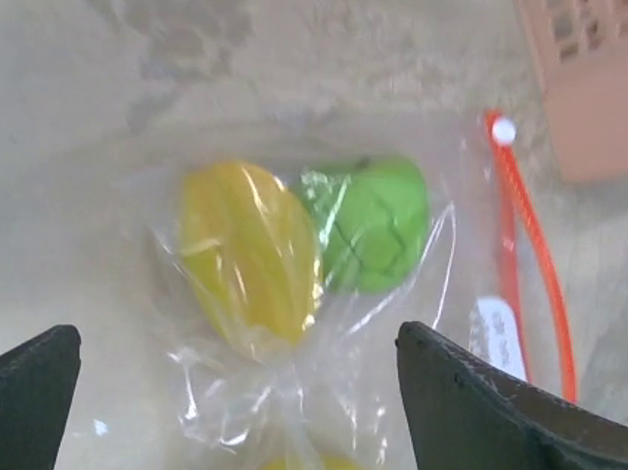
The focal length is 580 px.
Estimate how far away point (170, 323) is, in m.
0.279
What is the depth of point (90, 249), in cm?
26.8
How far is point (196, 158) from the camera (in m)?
0.291
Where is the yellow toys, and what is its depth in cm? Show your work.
Location: (246, 249)
Edge pixels: (214, 164), (289, 347)
Apparent span = √((289 − 214)² + (347 − 164)²) = 198 px
True span ≈ 8.7 cm
Depth = focal length × true span / apparent span = 580 × 8.7 / 198 = 25.5 cm
